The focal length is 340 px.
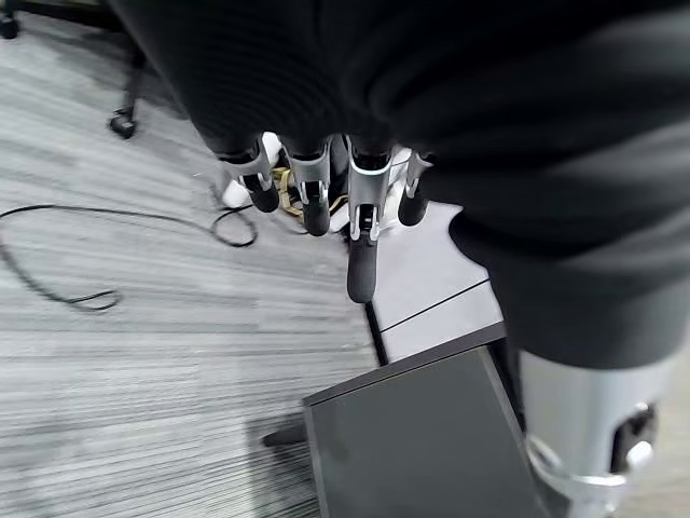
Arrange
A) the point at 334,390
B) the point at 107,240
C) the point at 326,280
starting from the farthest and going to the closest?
1. the point at 326,280
2. the point at 107,240
3. the point at 334,390

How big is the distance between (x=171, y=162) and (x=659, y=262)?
1.022 m

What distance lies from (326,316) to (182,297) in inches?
15.97

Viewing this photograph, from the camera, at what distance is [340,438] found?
19.48 inches

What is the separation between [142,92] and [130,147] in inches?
8.21

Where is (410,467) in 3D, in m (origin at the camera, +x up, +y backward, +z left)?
(-0.225, -0.404, -0.071)

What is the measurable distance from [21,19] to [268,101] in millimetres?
1186

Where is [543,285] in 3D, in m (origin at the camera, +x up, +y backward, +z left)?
(-0.001, -0.071, -0.040)

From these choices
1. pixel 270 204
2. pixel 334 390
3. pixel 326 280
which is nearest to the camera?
pixel 270 204

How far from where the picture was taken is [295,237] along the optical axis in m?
1.069

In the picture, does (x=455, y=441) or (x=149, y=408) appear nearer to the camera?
(x=455, y=441)

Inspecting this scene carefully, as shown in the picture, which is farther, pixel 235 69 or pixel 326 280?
pixel 326 280

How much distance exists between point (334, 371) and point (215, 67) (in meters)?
0.930

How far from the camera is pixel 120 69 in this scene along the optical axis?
903 millimetres

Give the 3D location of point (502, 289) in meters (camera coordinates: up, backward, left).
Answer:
(-0.002, -0.079, -0.036)

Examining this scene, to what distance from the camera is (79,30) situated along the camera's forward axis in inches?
34.27

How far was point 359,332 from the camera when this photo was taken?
3.562 feet

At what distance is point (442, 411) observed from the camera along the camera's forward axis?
1.259 feet

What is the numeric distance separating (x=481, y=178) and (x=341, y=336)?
3.211 feet

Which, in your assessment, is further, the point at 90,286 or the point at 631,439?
the point at 90,286

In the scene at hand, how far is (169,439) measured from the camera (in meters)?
0.630

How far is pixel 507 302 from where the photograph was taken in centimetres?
8.2

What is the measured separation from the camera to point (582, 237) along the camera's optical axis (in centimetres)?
6.2
